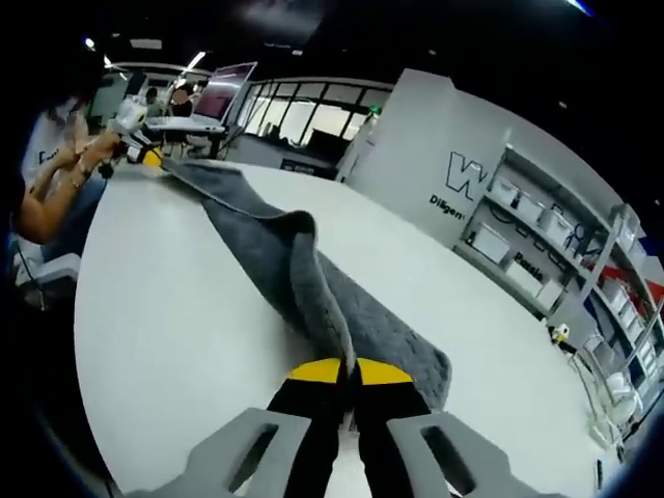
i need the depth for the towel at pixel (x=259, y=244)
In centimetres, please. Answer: 30.2 cm
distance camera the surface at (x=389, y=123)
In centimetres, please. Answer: 253.6 cm
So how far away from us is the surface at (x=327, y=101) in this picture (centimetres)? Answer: 374.3 cm
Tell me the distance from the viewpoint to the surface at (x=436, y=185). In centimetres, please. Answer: 246.9 cm
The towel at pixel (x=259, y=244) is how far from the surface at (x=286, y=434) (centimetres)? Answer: 28.1 cm
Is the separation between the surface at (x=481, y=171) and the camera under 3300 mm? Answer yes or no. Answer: Yes
